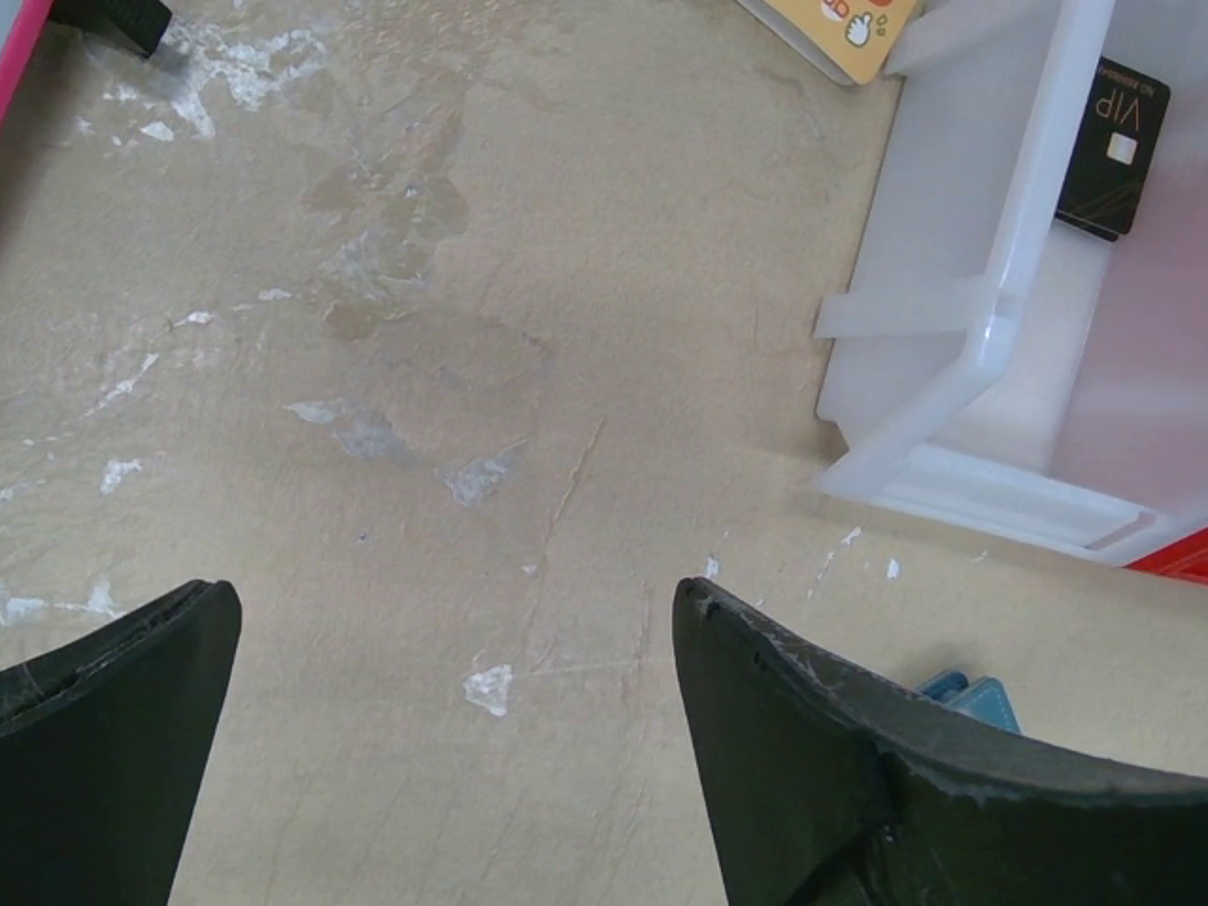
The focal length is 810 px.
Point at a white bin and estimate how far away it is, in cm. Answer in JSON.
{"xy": [1050, 395], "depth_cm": 29.7}
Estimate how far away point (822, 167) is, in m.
0.269
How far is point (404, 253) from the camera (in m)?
0.245
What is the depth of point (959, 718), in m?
0.084
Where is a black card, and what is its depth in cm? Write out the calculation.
Pixel: (1118, 136)
Edge pixels: (1090, 230), (1136, 73)
Size in the image = sqrt((1136 - 1090)**2 + (230 - 73)**2) = 164 px
Actual size ~ 5.4 cm
Distance = focal length * actual size / size in the image = 810 * 5.4 / 164 = 26.7 cm
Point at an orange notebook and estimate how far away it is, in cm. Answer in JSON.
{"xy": [823, 36], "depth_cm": 25.2}
